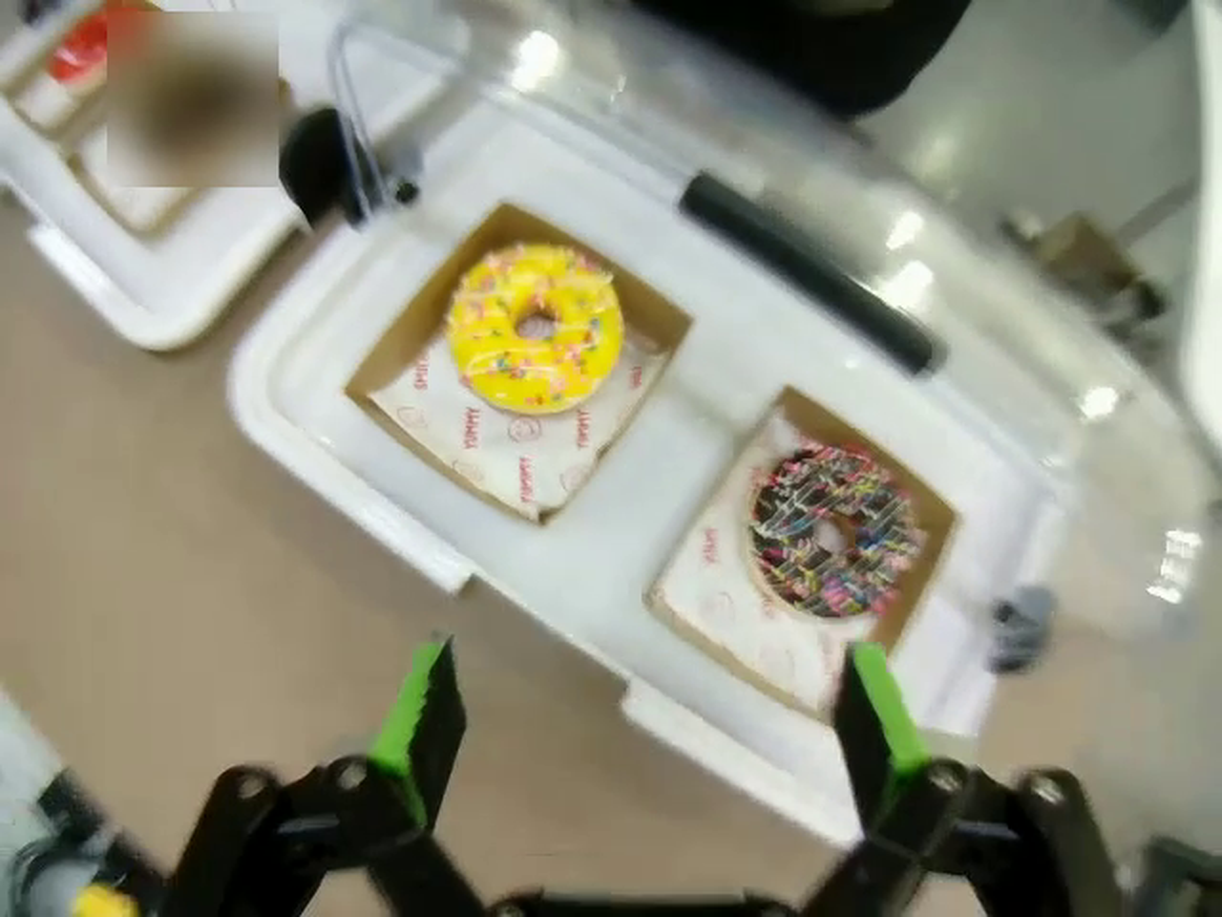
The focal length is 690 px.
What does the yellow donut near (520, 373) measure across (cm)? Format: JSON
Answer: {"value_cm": 9.2}
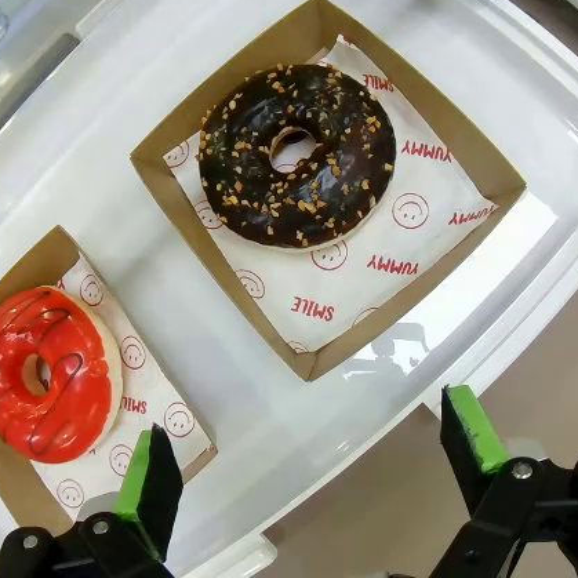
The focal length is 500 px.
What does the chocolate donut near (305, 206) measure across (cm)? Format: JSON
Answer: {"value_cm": 9.2}
